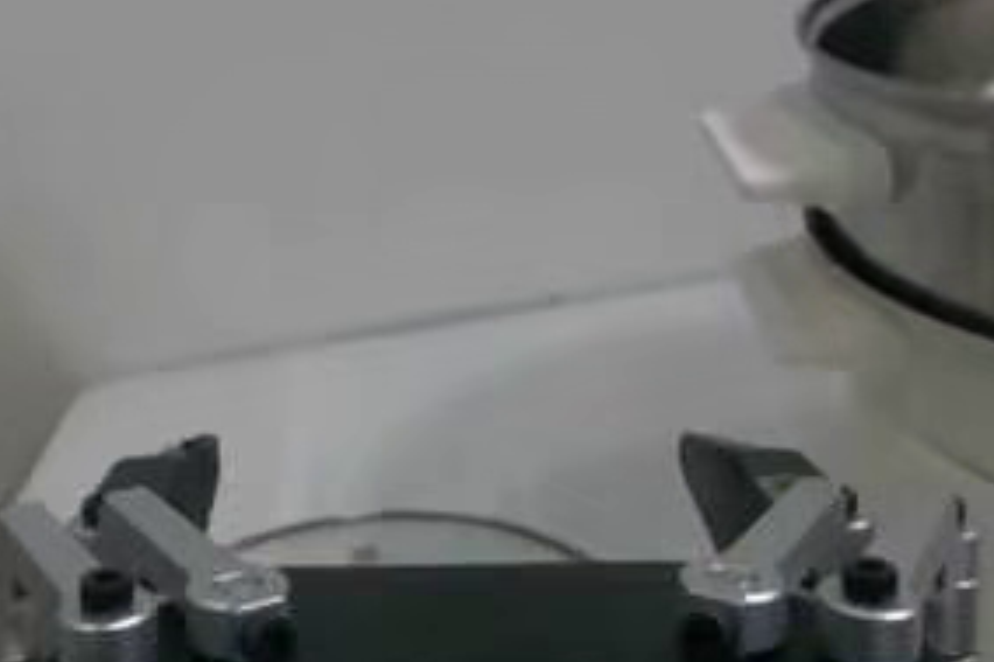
Looking at the picture, what's the actual width of the handle at (796, 155) (centimetres)? No need to be exact.
About 4 cm.
camera to the handle at (796, 155) distance pls
In centimetres, please. No need to be exact.
About 37 cm.
